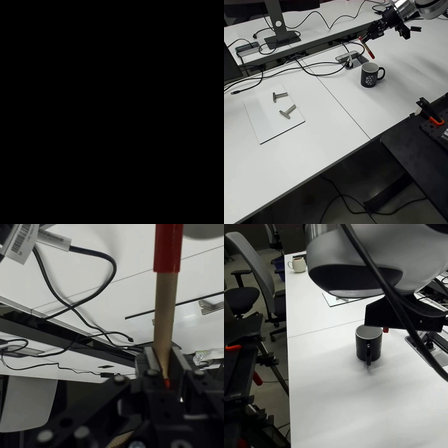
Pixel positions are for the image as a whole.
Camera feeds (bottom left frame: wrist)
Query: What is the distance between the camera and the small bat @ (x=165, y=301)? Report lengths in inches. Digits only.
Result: 5.7
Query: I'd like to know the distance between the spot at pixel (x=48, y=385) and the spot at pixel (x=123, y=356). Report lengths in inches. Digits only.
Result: 36.6
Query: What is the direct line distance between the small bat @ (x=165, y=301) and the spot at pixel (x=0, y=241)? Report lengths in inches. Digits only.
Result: 10.6
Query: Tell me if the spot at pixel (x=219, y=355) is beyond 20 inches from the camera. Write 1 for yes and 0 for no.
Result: 1
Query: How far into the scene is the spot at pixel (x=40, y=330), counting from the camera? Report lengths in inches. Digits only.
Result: 32.8
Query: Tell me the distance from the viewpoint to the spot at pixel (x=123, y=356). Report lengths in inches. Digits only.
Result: 56.7
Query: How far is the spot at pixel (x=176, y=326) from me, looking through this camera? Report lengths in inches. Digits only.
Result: 30.0
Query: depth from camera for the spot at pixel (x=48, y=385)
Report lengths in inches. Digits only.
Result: 80.5
